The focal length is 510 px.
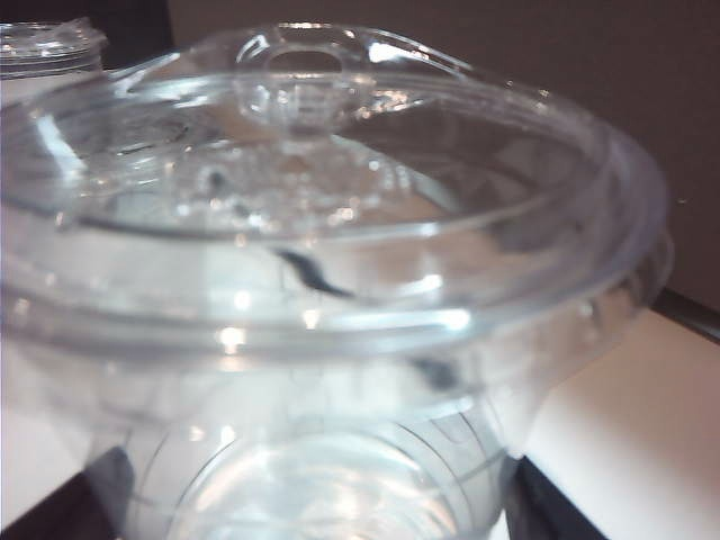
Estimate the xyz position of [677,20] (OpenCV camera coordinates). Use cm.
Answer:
(13.7, -10.9, 22.6)

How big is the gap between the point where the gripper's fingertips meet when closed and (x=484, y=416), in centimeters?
14.0

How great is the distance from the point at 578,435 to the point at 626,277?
122mm

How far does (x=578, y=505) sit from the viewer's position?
0.608ft

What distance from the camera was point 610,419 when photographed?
0.724 ft

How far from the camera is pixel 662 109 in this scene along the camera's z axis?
0.245 metres

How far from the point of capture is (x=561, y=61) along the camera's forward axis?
27.9 centimetres

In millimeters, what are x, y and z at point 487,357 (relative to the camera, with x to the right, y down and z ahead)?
(60, 44, 254)

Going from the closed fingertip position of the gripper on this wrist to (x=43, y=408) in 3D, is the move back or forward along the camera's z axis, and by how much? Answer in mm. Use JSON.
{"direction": "forward", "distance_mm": 126}

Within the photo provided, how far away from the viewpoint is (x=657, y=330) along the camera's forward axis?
27.5cm

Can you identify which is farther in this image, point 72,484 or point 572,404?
point 572,404

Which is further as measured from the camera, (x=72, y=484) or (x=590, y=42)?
(x=590, y=42)

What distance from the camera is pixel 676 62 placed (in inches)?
9.15

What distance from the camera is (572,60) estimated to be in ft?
0.900

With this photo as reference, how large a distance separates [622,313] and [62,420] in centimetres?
28.2

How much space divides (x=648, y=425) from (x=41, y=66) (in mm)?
389

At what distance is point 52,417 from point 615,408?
0.243 meters

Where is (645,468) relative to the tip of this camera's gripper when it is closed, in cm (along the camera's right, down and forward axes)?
(11.7, 4.0, 10.3)

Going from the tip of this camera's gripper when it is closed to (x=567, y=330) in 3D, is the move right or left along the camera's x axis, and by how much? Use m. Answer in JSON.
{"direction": "right", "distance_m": 0.116}

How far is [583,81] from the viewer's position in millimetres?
273

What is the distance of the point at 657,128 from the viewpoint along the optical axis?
25.0 cm

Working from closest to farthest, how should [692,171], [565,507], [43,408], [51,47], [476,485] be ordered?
[565,507]
[476,485]
[43,408]
[692,171]
[51,47]

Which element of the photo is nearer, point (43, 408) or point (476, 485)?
point (476, 485)

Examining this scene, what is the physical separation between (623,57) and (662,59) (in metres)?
0.019

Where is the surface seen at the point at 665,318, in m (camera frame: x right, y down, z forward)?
(0.165, 0.028, 0.284)

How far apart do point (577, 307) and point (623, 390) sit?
6.0 cm

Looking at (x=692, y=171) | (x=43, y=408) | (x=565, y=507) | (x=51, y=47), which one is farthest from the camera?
(x=51, y=47)
